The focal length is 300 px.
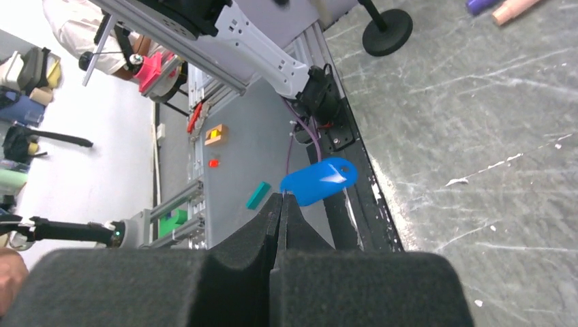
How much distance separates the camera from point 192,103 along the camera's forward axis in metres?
1.112

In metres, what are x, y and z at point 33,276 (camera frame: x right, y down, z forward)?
(-0.028, 0.012, 0.032)

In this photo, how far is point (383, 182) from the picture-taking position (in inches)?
21.67

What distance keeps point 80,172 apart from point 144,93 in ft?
4.261

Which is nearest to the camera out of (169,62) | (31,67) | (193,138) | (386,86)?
(386,86)

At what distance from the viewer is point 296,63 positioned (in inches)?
20.37

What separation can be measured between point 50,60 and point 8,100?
502 millimetres

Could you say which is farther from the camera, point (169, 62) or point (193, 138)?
point (169, 62)

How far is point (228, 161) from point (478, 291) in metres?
0.657

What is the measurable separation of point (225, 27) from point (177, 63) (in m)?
0.987

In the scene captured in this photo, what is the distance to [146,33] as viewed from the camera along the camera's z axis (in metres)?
0.692

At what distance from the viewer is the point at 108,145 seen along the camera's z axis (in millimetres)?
2503

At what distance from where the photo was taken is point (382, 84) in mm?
617

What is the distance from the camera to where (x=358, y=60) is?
67.7 centimetres

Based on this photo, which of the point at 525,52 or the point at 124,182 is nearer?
the point at 525,52

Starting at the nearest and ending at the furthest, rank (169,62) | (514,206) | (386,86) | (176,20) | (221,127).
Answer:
(176,20) < (514,206) < (386,86) < (221,127) < (169,62)

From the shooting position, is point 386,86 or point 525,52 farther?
point 386,86

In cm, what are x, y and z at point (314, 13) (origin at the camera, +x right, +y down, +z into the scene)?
(5.5, -40.0, 79.5)

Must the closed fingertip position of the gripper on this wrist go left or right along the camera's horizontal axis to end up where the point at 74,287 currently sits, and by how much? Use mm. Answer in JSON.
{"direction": "left", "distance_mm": 17}

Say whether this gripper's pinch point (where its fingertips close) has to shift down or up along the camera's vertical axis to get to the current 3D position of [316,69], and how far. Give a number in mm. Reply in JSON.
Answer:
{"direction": "up", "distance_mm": 189}

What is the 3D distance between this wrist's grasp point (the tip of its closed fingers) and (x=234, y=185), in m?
0.678

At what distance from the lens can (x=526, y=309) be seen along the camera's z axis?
377mm

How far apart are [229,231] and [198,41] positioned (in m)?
0.500

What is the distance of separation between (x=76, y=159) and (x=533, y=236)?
8.962 feet

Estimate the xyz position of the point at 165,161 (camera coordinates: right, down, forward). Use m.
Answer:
(-1.171, -0.003, 2.689)

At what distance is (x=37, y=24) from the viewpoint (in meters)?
2.532

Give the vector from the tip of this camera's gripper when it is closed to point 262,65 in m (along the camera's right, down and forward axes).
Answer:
(-0.047, -0.176, 0.332)
